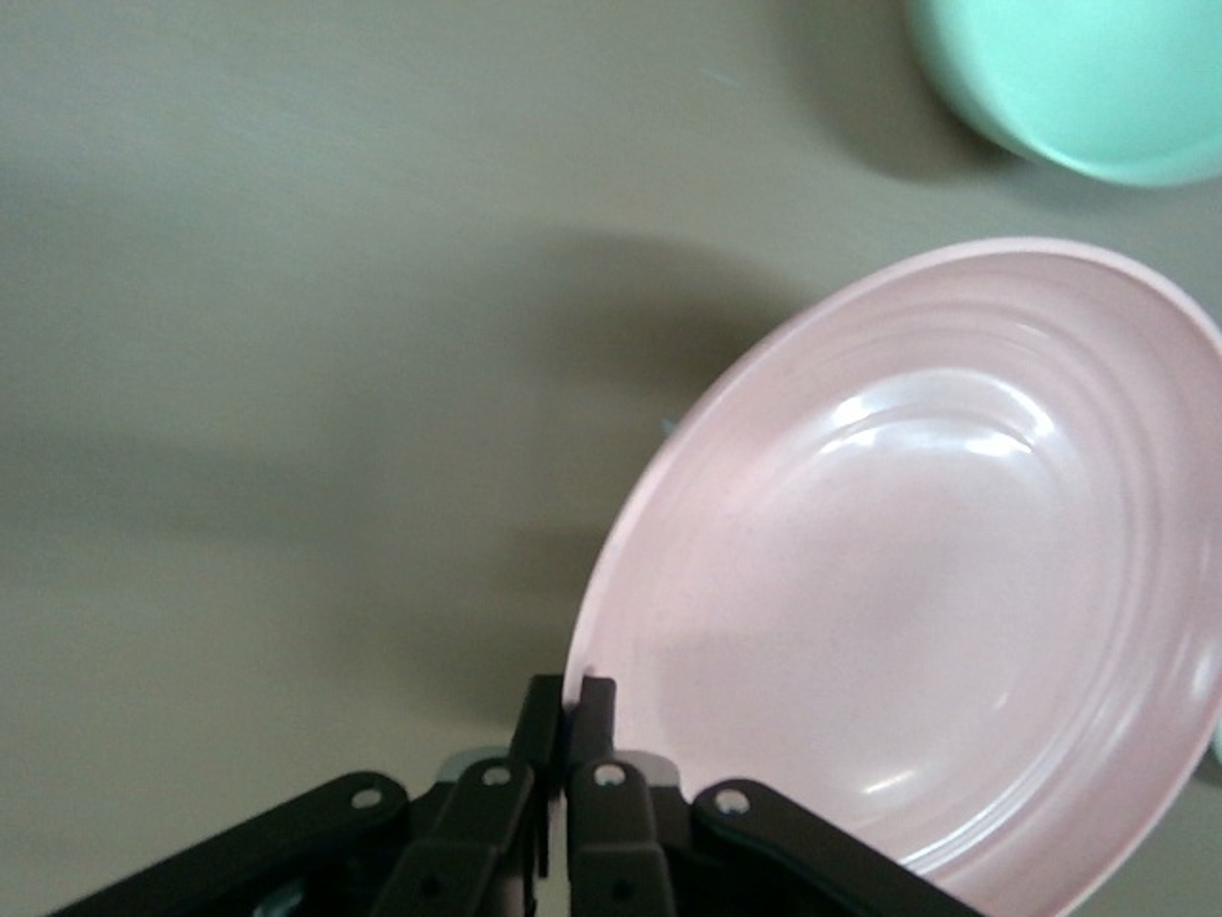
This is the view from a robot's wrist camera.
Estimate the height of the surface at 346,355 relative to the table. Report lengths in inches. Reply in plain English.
It's 0.0 inches up.

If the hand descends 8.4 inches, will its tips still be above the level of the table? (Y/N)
N

